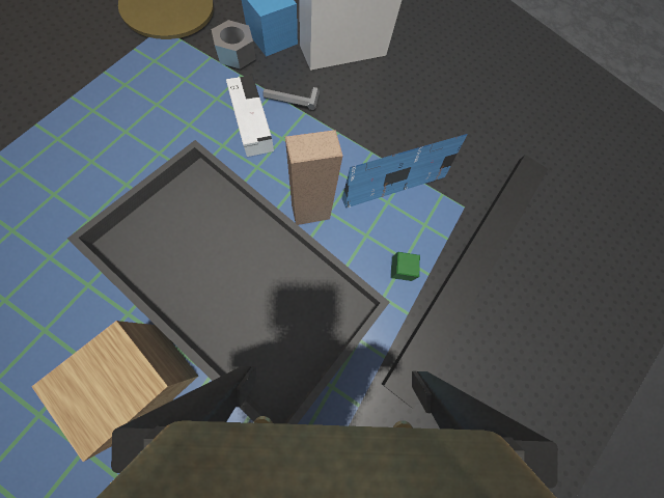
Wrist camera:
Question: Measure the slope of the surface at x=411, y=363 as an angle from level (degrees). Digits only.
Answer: 0

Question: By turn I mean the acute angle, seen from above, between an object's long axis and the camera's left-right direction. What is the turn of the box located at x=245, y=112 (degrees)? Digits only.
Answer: 73

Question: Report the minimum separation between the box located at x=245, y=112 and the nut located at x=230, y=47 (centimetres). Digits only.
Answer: 3.2

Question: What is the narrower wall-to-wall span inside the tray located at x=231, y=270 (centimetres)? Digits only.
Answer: 11.3

